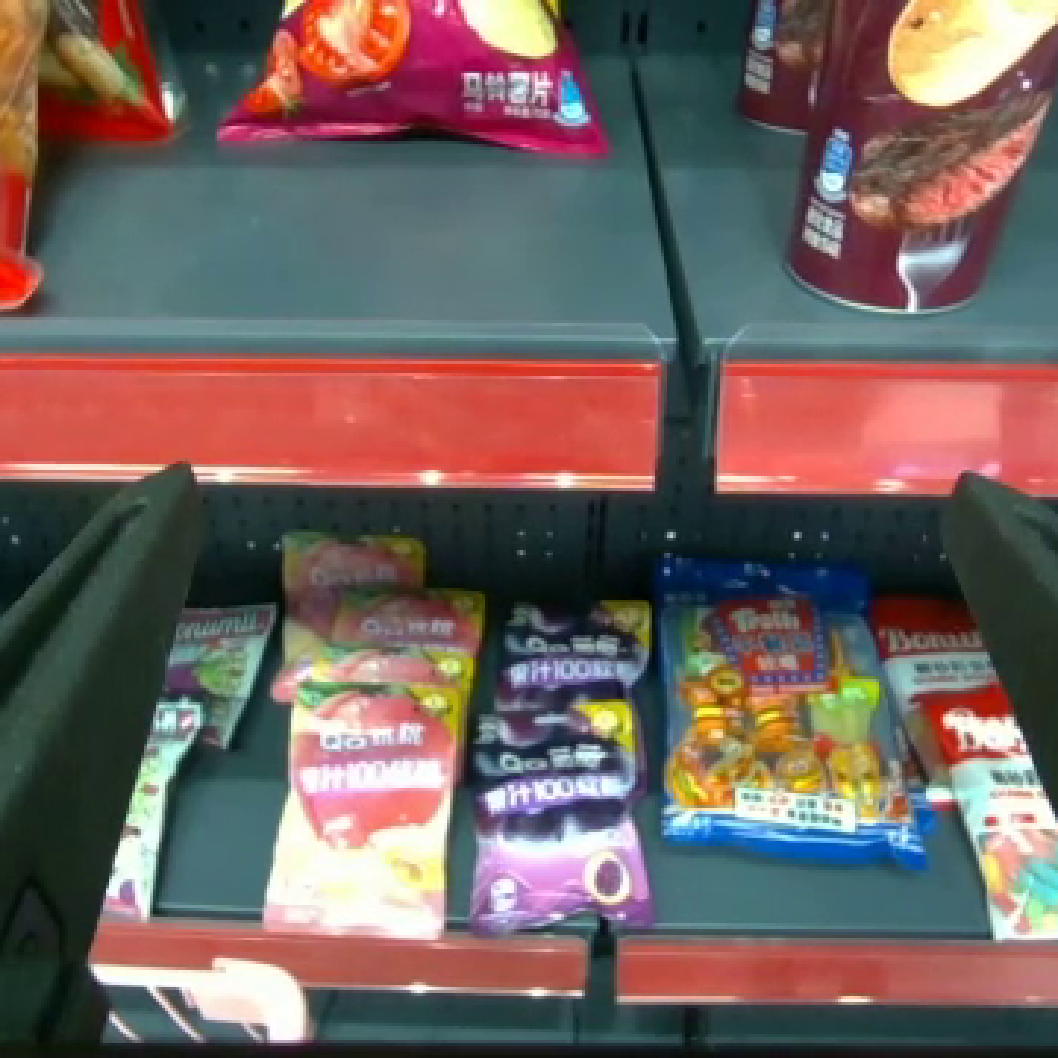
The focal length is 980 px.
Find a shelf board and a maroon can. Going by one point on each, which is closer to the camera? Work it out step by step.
Shelf board: at (348, 312), depth ≈ 31.1 cm
Maroon can: at (941, 69), depth ≈ 27.0 cm
Depths: 27.0 < 31.1
Answer: maroon can
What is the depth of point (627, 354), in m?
0.300
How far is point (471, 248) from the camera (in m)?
0.351
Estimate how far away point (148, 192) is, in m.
0.392
